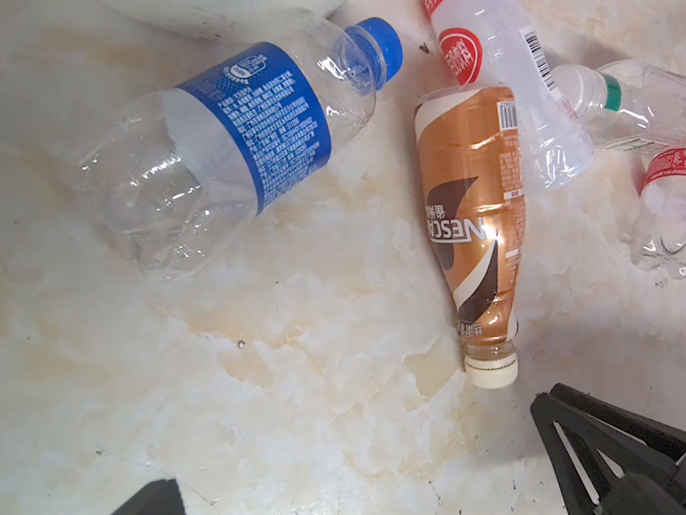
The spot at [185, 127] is 5.7 centimetres above the work surface.
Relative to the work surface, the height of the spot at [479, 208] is 5.1 centimetres.
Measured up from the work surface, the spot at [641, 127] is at 4.8 centimetres.
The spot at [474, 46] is 3.8 centimetres above the work surface.
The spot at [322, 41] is 5.3 centimetres above the work surface.
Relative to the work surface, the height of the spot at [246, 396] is 0.0 centimetres.
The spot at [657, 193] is 2.1 centimetres above the work surface.
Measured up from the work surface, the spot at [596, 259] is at 0.0 centimetres.
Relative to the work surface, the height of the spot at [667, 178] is 3.2 centimetres.
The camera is 22.2 centimetres above the work surface.
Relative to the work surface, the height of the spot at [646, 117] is 5.3 centimetres.
